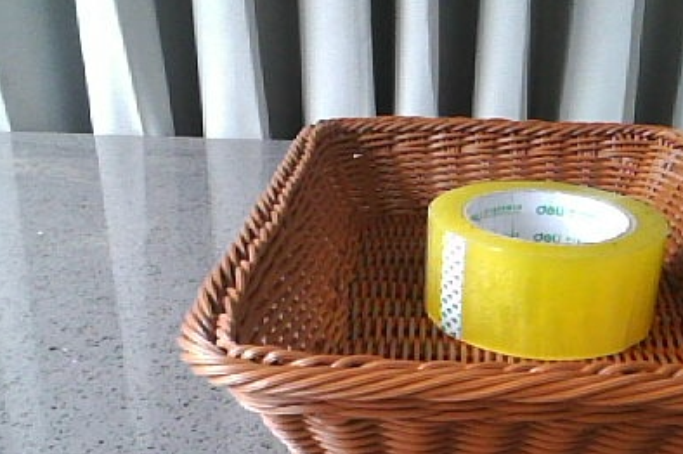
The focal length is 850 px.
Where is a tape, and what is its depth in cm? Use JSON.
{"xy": [545, 267], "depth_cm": 34.9}
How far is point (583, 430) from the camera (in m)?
0.262
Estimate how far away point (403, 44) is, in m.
0.723
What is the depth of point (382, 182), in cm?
53.3
